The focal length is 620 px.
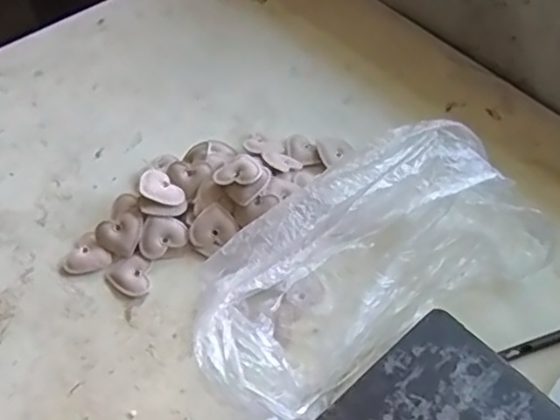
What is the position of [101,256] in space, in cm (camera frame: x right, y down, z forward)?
(-12.1, 3.2, 41.7)

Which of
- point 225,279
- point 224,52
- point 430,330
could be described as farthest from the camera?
point 224,52

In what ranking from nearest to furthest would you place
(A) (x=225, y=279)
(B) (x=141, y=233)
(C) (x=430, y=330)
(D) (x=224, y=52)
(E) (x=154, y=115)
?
(A) (x=225, y=279), (C) (x=430, y=330), (B) (x=141, y=233), (E) (x=154, y=115), (D) (x=224, y=52)

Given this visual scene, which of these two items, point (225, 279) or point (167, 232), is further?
point (167, 232)

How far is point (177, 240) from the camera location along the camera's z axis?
16.62 inches

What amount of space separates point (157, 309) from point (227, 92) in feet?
0.664

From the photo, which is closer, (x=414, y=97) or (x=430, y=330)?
(x=430, y=330)

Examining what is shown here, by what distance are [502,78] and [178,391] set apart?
14.96 inches

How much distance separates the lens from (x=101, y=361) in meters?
0.382

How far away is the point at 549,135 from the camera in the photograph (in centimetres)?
49.9

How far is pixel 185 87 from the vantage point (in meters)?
0.512

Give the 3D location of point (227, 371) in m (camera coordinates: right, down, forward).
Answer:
(-0.027, 0.085, 0.325)

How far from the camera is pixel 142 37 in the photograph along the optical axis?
553 millimetres

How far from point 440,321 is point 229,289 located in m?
0.134

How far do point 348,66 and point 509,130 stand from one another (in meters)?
0.146

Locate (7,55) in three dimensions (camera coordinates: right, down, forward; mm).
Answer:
(-236, -134, 536)

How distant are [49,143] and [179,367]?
0.216 meters

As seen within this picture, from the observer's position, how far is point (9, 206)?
1.464ft

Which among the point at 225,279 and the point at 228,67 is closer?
the point at 225,279

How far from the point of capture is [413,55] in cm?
55.0

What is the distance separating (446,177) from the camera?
38.9cm

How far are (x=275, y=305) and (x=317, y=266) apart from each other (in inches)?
1.82

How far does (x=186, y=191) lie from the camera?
17.10 inches
